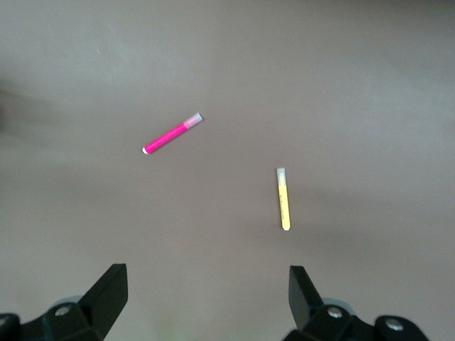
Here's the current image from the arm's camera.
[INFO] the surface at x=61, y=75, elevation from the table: 0 millimetres
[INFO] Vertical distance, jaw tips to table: 400 millimetres
